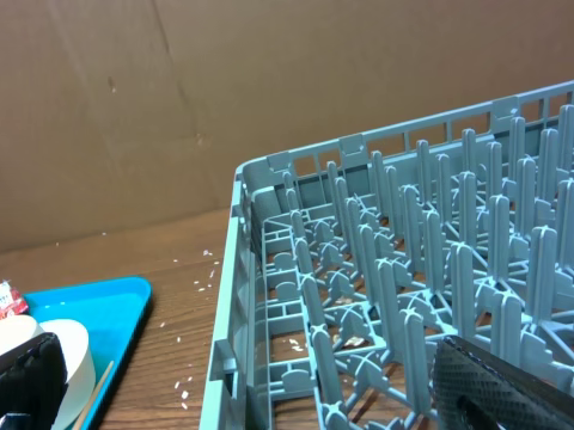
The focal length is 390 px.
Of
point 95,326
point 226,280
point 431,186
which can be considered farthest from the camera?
point 431,186

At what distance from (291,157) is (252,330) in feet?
0.889

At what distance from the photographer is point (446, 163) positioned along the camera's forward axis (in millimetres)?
426

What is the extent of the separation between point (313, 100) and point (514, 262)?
0.336 m

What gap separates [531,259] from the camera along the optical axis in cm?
28.5

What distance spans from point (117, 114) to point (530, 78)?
0.596 meters

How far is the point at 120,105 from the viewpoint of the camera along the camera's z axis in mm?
567

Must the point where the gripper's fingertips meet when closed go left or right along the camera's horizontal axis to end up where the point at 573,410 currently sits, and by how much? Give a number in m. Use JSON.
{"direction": "right", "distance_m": 0.054}

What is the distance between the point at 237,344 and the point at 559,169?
397 millimetres

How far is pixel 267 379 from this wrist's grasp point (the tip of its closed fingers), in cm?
22.0

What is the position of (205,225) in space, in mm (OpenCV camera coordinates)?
(-130, 16, 604)

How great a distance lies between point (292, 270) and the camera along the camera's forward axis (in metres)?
0.418

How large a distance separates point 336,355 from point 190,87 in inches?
17.01

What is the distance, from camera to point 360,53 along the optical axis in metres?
0.545

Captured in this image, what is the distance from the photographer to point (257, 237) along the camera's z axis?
0.472 m

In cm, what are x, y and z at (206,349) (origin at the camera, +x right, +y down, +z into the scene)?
(-7.6, 12.6, 35.8)

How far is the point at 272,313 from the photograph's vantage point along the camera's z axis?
14.84 inches

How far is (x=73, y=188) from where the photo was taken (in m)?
0.628

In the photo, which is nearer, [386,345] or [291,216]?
[386,345]

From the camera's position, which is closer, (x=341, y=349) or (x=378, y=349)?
(x=378, y=349)

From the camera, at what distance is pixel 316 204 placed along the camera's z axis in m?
0.529

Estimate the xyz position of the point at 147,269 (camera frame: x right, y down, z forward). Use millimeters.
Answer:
(-192, 75, 518)

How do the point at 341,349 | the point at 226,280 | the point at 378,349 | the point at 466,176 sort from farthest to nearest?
the point at 466,176, the point at 341,349, the point at 378,349, the point at 226,280

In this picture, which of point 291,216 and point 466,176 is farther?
point 291,216

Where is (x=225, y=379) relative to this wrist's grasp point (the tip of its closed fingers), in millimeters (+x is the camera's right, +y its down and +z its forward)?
(-24, 55, 115)

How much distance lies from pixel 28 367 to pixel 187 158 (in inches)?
21.90

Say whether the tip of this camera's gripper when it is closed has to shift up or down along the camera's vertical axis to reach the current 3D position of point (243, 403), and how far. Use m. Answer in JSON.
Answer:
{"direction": "down", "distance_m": 0.070}
